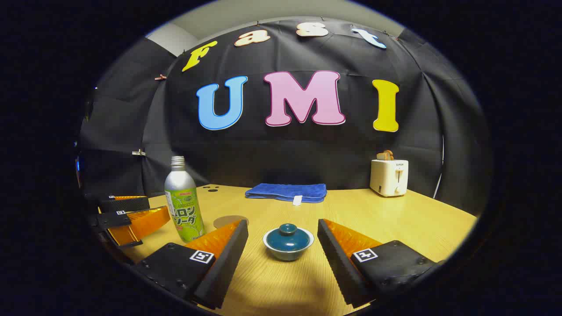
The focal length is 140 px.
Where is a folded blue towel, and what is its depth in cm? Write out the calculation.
Pixel: (287, 192)
Edges: (245, 192), (326, 193)
Span in pixels = √((326 - 245)² + (193 - 192)²) = 81 px
True span ≈ 36.8 cm
Depth = focal length · true span / span in pixels = 140 · 36.8 / 81 = 63.6 cm
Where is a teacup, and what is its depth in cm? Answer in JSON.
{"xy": [288, 245], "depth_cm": 17.0}
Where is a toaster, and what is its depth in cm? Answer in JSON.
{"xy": [389, 177], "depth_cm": 44.5}
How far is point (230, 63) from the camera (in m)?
0.590
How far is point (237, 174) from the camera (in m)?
0.780
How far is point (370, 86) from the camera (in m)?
0.500
